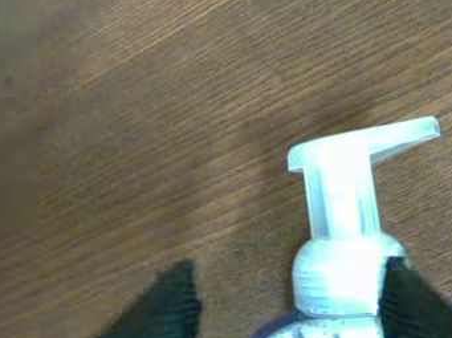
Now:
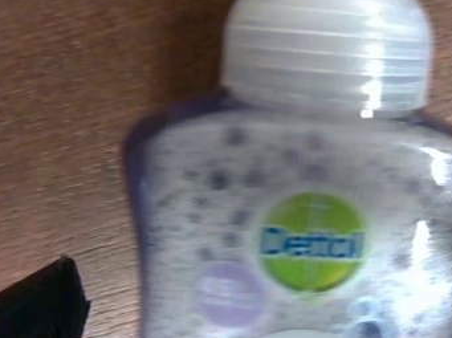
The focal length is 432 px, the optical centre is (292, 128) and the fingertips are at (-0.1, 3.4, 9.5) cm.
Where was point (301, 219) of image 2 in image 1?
out of view
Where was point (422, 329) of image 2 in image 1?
out of view
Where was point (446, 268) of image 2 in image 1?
out of view
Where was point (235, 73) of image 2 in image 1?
[298, 300]
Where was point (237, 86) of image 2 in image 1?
[300, 307]
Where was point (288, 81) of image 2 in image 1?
[321, 302]
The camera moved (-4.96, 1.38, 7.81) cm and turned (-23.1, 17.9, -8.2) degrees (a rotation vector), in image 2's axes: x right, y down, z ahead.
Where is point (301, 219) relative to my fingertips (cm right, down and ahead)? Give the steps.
In image 1: out of view, so can't triangulate
Depth by eye ≈ 8.7 cm
Right of the camera = (x - centre x) × depth / focal length = (301 - 292) × 8.7 / 432 = 0.2 cm
Down from the camera = (y - centre y) × depth / focal length = (219 - 128) × 8.7 / 432 = 1.8 cm
From the fingertips = (right, down, depth) - fingertips = (0.2, 1.8, 8.7) - (-0.1, 3.4, 9.5) = (0.3, -1.6, -0.8) cm
Between the fingers? maybe
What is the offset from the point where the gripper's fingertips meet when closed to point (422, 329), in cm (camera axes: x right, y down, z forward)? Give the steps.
In image 1: out of view, so can't triangulate
Depth by eye ≈ 9.5 cm
Right of the camera = (x - centre x) × depth / focal length = (422 - 292) × 9.5 / 432 = 2.9 cm
Down from the camera = (y - centre y) × depth / focal length = (329 - 128) × 9.5 / 432 = 4.4 cm
From the fingertips = (right, down, depth) - fingertips = (2.9, 4.4, 9.5) - (-0.1, 3.4, 9.5) = (3.0, 1.0, 0.0) cm
Between the fingers? maybe
